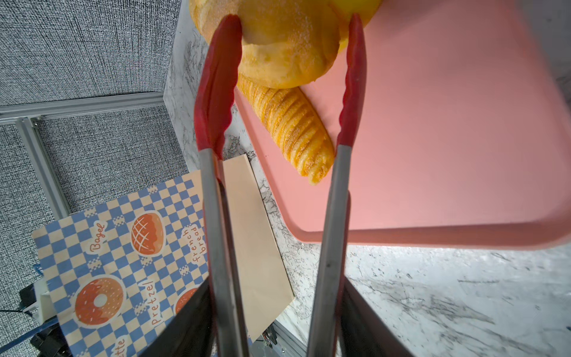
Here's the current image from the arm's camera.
<question>gripper pushed 200 mm where it points... still short of the loaf seen at 287,46?</question>
<answer>No</answer>
<question>How much should the claw move across and up or down to aim at the loaf seen at 287,46? Reply in plain English.</question>
<answer>Jog 8 mm right and 96 mm up.</answer>
